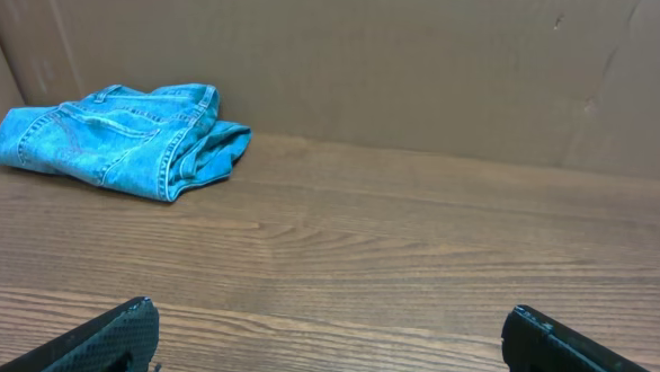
distance camera to the spot at pixel [458, 15] - 50.7 cm
the spot at pixel [457, 194] or the spot at pixel [318, 236] farther away - The spot at pixel [457, 194]
range to the spot at pixel [278, 3] - 51.4 cm
viewer distance to the spot at pixel [452, 274] - 36.1 cm
viewer distance to the spot at pixel [633, 138] - 58.6 cm
the spot at pixel [458, 134] range from camera - 59.9 cm
